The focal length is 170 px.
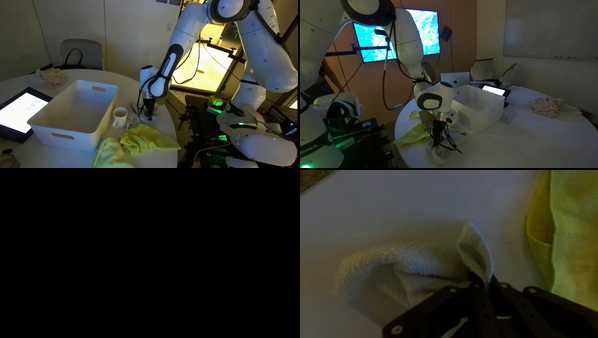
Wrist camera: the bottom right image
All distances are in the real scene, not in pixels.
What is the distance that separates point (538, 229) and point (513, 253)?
0.035 m

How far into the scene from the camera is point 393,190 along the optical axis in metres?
0.162

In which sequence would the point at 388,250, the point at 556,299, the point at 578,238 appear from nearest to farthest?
the point at 556,299
the point at 388,250
the point at 578,238

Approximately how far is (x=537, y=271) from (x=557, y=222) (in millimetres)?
54

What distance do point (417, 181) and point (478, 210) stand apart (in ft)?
0.217

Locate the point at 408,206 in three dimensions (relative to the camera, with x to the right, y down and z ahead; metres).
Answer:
(-0.040, -0.047, 0.166)

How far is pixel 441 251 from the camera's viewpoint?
16.9 cm

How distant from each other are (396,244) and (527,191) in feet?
0.466

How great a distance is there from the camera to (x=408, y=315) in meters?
0.094

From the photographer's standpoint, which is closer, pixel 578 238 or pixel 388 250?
pixel 388 250

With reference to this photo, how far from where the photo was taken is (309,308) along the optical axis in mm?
169

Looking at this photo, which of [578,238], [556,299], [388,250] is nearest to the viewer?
[556,299]

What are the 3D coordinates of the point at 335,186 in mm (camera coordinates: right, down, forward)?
(-105, -63, 157)

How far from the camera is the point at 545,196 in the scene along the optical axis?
0.572 ft

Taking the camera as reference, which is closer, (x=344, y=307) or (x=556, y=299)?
(x=556, y=299)

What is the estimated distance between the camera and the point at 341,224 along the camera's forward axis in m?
0.162

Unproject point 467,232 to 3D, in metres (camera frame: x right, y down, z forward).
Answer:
(0.016, -0.022, 0.160)

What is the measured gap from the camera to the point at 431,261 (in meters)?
0.164

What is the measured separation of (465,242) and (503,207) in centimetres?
5.7

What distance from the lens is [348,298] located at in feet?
0.542

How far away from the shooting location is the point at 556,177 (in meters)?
0.172

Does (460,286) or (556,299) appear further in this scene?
(460,286)

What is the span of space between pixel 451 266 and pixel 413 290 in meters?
0.044
